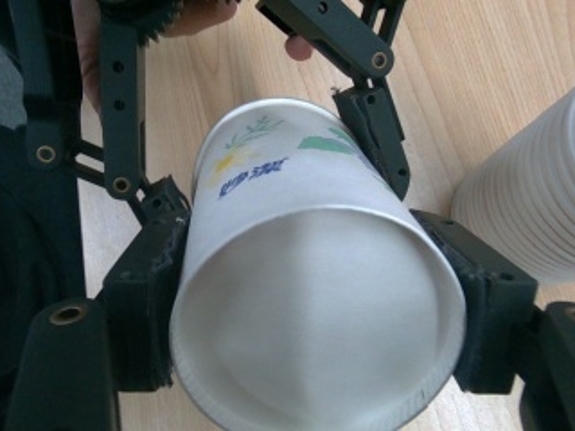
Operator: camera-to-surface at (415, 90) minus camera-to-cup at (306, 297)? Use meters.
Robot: 0.18 m
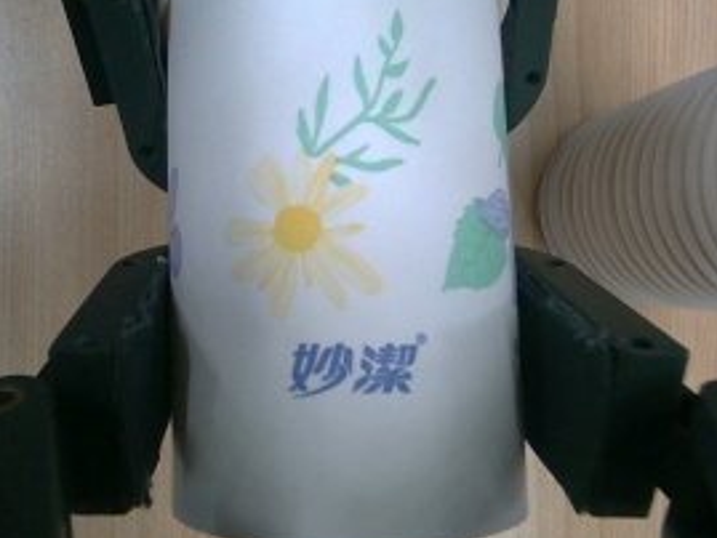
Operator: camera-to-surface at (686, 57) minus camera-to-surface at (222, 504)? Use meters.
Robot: 0.16 m
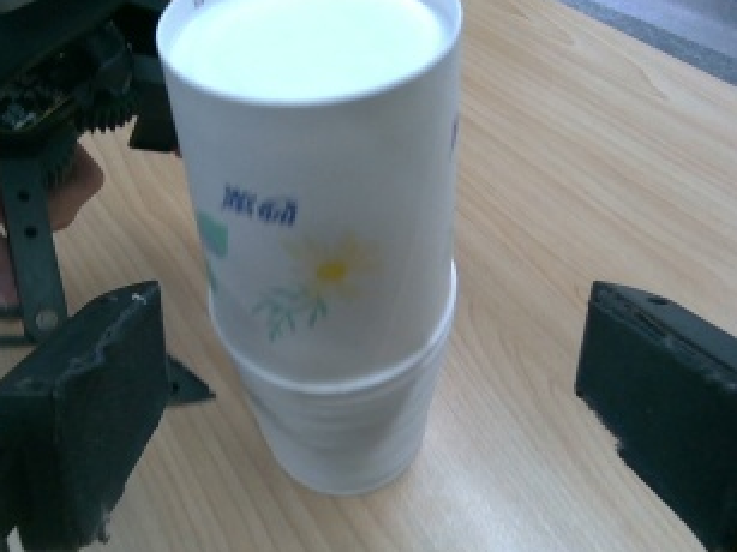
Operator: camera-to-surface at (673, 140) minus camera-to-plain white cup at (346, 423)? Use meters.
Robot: 0.20 m
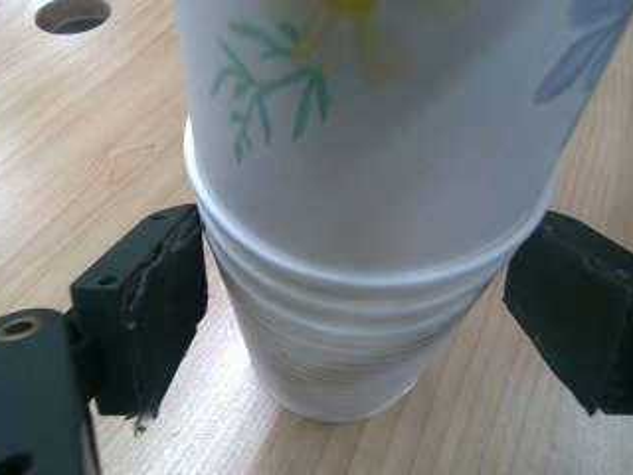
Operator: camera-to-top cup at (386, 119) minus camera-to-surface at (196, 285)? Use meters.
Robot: -0.05 m
